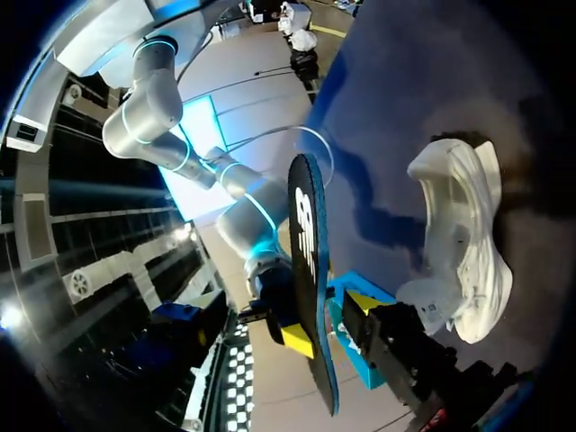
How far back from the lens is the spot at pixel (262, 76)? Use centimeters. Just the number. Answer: 183.2
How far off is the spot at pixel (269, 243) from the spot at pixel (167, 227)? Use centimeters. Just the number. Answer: 620.7
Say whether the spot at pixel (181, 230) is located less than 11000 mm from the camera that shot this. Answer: yep
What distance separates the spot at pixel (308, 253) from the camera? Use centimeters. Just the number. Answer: 11.4
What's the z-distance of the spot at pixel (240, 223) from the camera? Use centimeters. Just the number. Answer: 37.7
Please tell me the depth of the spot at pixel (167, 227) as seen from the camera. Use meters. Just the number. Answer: 5.313
